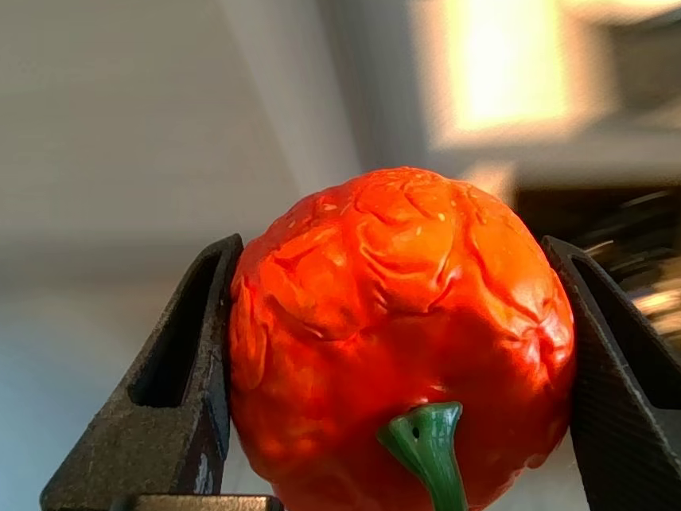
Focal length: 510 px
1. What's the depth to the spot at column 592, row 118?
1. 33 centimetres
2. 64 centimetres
1.
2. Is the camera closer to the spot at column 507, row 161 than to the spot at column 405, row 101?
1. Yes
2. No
1.
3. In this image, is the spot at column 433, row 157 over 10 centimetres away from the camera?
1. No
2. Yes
2.
